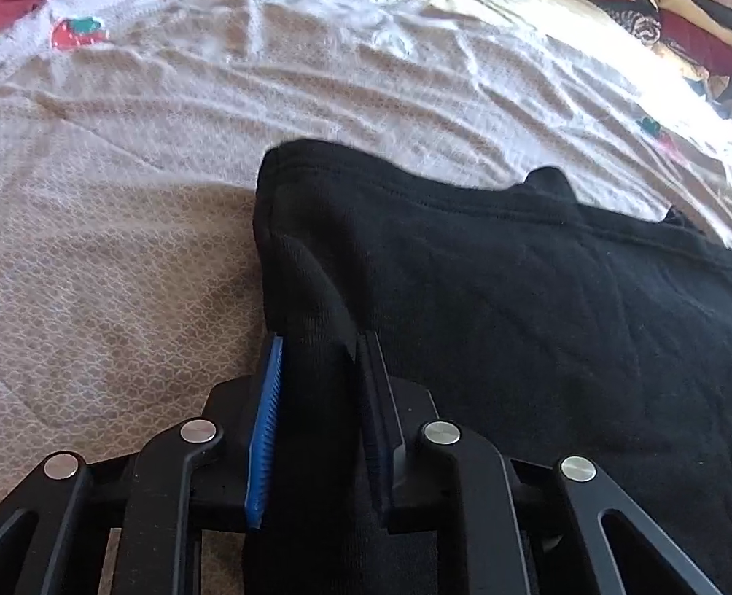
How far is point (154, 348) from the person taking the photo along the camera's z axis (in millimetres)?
139

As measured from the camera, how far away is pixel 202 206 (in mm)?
181

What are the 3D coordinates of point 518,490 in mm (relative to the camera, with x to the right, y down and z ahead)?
(28, 36, 73)

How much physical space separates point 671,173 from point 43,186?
479mm

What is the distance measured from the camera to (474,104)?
0.970 ft

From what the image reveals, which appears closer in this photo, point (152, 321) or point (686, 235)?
point (152, 321)

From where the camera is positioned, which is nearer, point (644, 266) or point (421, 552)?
point (421, 552)

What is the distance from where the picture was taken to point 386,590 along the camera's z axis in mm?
92

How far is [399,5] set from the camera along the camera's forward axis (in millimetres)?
430

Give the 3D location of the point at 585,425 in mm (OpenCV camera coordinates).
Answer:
(74, 45, 135)

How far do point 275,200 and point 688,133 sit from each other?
1.870 ft

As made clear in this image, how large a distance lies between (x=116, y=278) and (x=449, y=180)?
0.174m

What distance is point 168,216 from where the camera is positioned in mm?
173

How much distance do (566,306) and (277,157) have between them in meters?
0.129

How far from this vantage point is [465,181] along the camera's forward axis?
0.240 metres

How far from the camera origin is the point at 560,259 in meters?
0.184

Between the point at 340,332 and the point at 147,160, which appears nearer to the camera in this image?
the point at 340,332

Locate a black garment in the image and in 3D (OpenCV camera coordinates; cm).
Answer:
(574, 308), at (8.3, 0.6, 16.6)

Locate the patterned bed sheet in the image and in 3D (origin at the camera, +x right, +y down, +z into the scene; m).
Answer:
(63, 227), at (-0.125, -0.026, 0.155)
